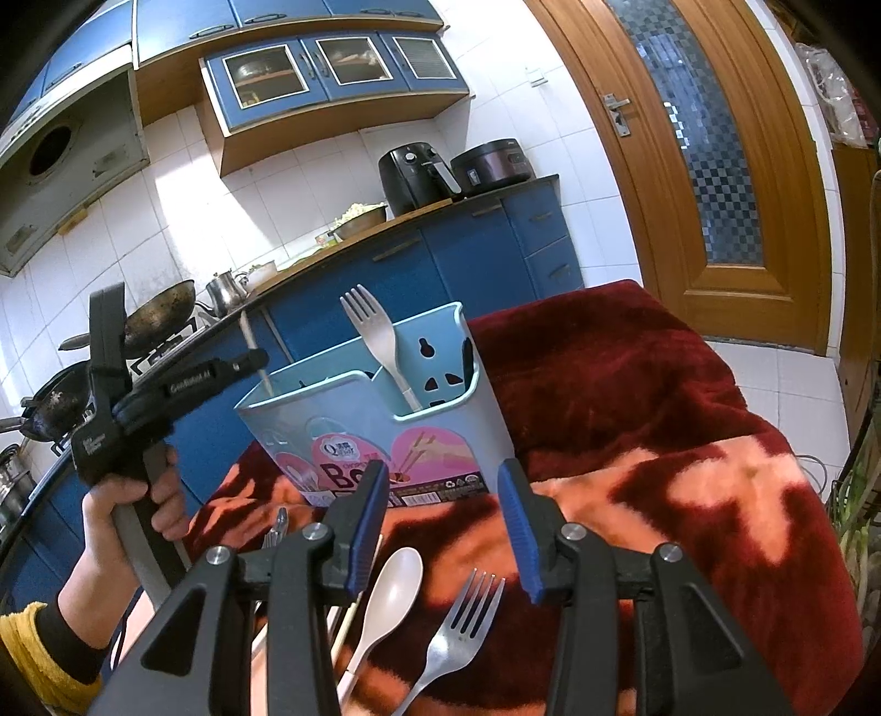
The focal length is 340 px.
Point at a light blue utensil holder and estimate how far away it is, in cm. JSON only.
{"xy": [335, 413], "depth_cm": 19.5}
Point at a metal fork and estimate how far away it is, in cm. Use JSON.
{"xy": [457, 642], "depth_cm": 12.3}
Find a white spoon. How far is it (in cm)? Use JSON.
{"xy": [399, 582], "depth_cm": 15.7}
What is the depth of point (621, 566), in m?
0.067
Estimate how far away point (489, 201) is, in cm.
99.2
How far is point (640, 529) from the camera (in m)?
0.135
